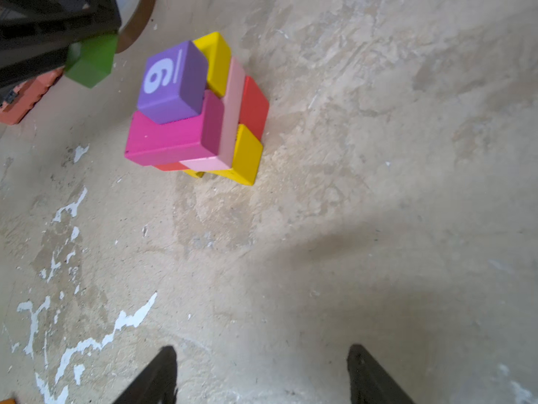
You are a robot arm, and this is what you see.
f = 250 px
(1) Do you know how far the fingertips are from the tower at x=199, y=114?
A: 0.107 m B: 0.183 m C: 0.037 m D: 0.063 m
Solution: A
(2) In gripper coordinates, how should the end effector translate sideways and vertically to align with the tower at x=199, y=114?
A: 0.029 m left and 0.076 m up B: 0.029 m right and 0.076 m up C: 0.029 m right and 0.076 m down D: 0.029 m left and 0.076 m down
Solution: A
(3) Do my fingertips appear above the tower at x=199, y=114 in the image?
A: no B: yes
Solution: A
